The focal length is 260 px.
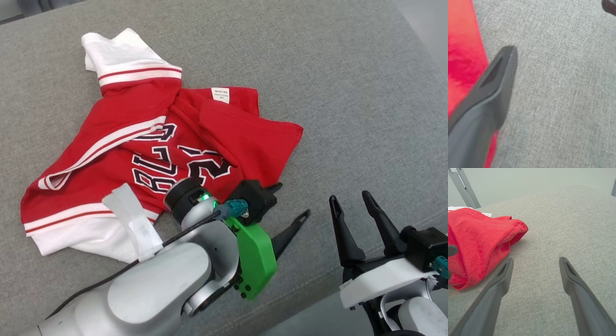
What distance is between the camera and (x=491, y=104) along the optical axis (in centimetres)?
8.2

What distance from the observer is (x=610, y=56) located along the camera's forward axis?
0.213 metres

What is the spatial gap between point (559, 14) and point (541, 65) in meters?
0.056

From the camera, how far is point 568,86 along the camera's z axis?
0.189m

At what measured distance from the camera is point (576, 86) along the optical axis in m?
0.191

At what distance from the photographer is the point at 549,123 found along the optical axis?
174 mm

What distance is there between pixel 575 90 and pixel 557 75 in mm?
17

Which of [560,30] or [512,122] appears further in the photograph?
[560,30]

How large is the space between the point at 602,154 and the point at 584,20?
0.111 meters

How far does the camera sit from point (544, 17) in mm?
212

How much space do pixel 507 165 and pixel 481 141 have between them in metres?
0.086

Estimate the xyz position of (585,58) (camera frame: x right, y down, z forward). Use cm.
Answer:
(4.3, -2.0, 20.4)

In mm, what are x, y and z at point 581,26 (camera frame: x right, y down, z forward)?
(43, -50, 217)

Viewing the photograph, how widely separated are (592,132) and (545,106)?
0.121 feet

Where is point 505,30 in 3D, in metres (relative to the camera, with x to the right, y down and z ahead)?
(-0.020, -0.041, 0.197)

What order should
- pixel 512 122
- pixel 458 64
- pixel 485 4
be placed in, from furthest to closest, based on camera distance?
pixel 485 4
pixel 512 122
pixel 458 64

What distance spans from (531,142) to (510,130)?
0.014 metres

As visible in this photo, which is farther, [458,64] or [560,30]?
[560,30]

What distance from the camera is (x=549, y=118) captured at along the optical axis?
0.176 m

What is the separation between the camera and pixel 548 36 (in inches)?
8.01

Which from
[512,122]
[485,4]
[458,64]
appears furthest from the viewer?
[485,4]

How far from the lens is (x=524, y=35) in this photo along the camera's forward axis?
0.651 feet

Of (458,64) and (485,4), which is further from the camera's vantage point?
(485,4)
